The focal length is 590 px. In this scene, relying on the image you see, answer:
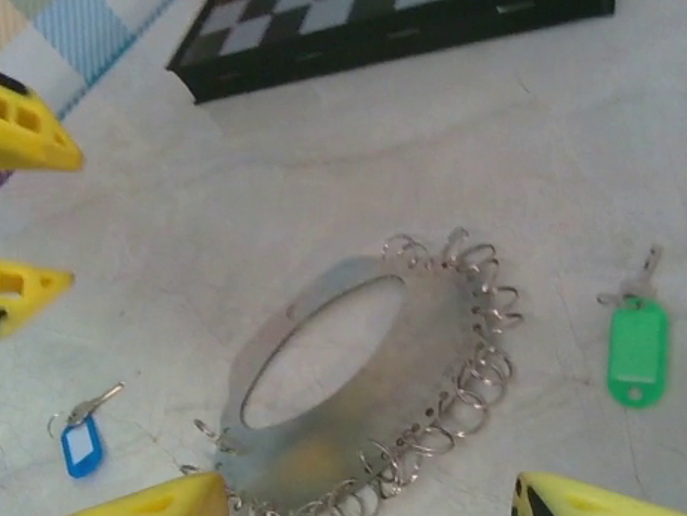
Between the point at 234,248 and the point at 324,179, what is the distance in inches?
3.03

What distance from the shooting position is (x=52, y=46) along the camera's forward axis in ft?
2.288

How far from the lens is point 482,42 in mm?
414

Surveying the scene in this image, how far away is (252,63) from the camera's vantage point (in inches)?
19.09

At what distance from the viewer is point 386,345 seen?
30.4cm

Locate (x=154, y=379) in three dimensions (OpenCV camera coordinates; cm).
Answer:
(-11.8, 7.6, 36.5)

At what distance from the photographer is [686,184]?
0.920 ft

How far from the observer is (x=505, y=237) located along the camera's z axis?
310 millimetres

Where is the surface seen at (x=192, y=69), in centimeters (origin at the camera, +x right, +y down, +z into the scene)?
(-12.8, -16.0, 50.7)

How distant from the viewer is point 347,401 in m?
0.294

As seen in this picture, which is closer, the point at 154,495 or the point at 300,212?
the point at 154,495

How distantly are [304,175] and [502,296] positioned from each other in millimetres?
182

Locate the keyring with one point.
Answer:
[412,355]

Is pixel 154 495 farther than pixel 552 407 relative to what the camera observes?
No

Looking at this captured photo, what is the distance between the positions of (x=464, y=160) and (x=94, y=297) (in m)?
0.288

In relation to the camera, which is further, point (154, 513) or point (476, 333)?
point (476, 333)

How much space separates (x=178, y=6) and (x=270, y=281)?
48.7 cm

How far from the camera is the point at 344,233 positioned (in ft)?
1.198
